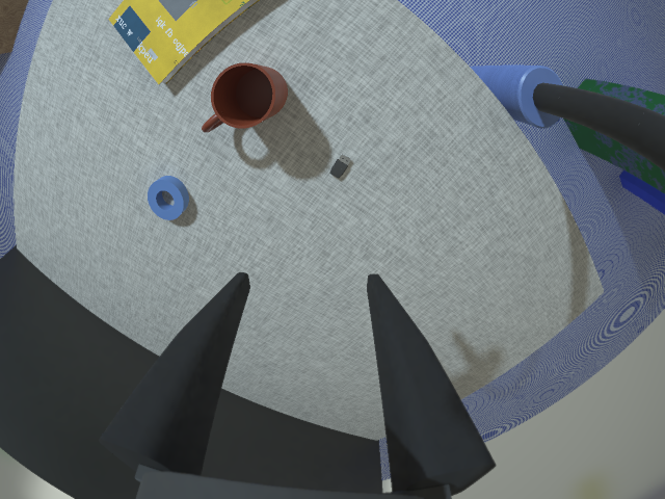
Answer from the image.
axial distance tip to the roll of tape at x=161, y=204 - 24 centimeters
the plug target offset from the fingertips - Right: 3 centimeters / up: 1 centimeter / forward: 24 centimeters
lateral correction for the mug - Left: 9 centimeters
